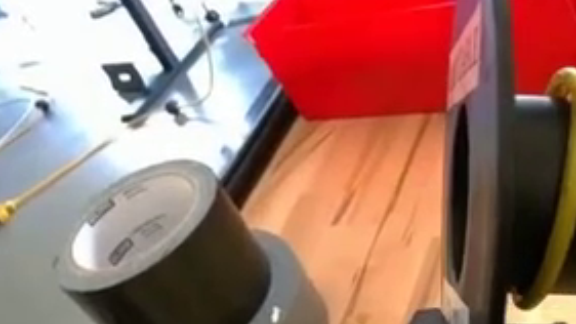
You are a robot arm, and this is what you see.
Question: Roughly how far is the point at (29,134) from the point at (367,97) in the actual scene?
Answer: 3.11m.

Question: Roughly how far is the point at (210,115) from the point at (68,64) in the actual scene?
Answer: 1.53m.

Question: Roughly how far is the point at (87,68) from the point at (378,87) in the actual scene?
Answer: 3.47m.

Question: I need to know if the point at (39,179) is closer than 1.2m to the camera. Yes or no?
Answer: No.

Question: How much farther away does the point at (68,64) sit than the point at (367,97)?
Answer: 3.37m.

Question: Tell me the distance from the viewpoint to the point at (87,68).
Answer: 3.84m.

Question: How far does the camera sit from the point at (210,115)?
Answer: 2.79m.

